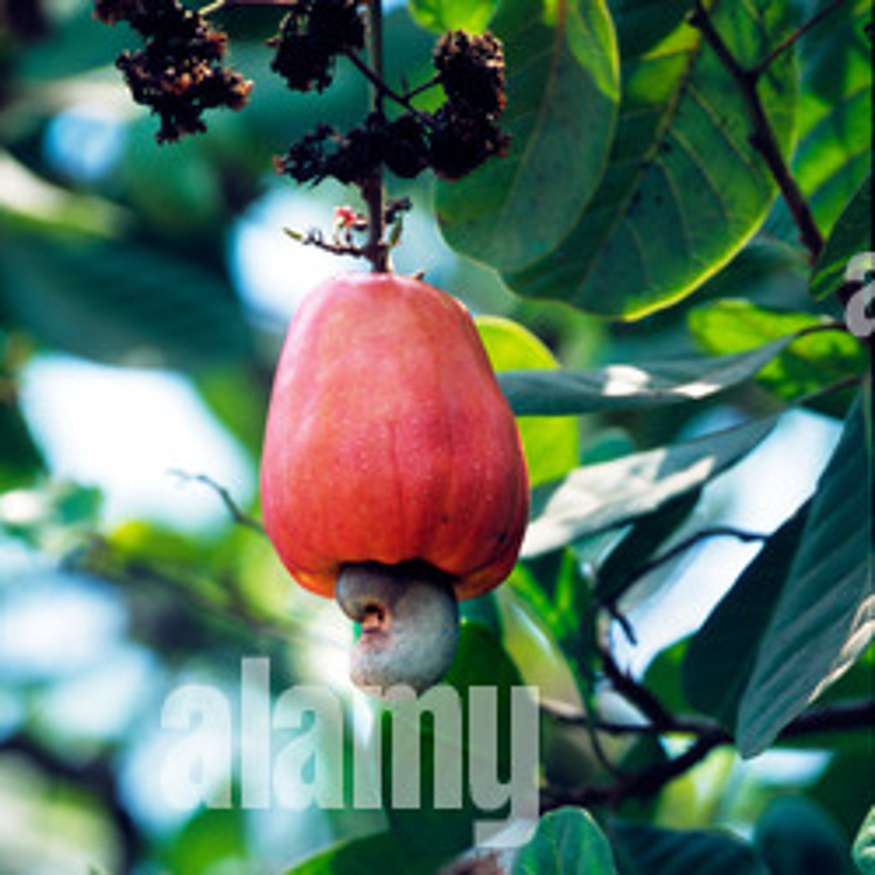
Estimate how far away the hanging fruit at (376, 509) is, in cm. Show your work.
Edge pixels: (382, 272), (382, 695)
Real span ≈ 8.8 cm
Span in pixels = 695 - 272 = 423 px
Focal length ≈ 5980 px
Depth = focal length × real span / span in pixels = 5980 × 8.8 / 423 = 124.4 cm
